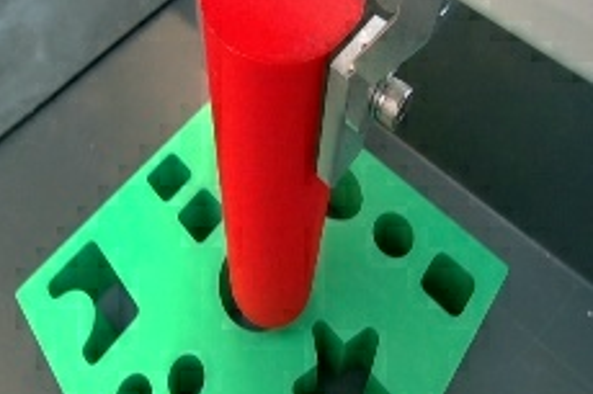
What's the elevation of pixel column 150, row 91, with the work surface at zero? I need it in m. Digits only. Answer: 0.00
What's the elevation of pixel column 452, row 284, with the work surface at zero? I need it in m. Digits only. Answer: 0.03
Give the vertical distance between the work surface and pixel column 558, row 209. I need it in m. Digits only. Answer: 0.03
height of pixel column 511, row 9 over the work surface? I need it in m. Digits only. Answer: 0.24
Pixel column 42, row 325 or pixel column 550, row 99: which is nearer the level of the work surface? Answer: pixel column 42, row 325
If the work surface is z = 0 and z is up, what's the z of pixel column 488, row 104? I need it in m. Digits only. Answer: 0.06
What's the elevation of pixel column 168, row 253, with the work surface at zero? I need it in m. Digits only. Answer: 0.05
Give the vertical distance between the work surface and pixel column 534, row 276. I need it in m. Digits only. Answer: 0.00
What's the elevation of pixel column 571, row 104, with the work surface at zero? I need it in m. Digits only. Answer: 0.09
